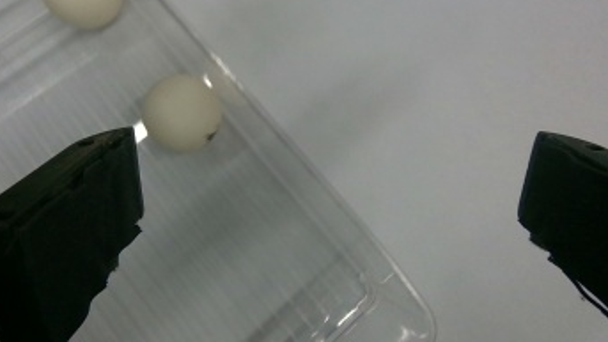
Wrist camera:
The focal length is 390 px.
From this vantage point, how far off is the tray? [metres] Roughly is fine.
0.21
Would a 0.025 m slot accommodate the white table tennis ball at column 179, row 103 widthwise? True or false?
False
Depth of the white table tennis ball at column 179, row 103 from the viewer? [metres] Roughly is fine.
0.21
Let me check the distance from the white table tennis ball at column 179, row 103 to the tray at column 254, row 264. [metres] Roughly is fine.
0.10
